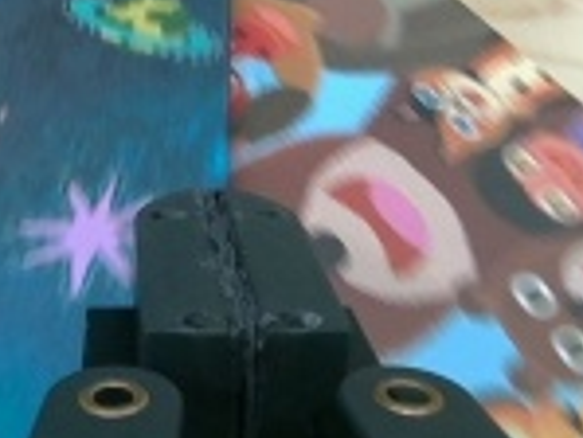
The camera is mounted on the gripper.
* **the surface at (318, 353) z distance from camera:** 7.4 cm.
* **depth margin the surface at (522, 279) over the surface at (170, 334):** 6.7 cm.
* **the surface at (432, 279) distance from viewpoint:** 13.9 cm.
